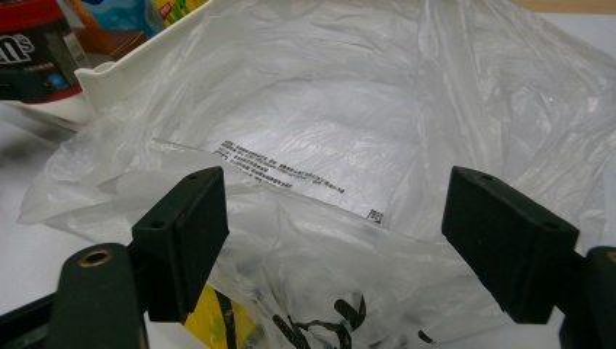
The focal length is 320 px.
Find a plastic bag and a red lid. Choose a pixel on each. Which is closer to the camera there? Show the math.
Plastic bag: at (345, 96), depth ≈ 29.5 cm
Red lid: at (31, 18), depth ≈ 23.5 cm
Comparison: 23.5 < 29.5
Closer to the camera: red lid
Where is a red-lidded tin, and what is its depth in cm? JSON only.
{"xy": [41, 50], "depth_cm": 24.6}
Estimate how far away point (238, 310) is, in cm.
15.3
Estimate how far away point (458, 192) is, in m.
0.09
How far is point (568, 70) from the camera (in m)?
0.15
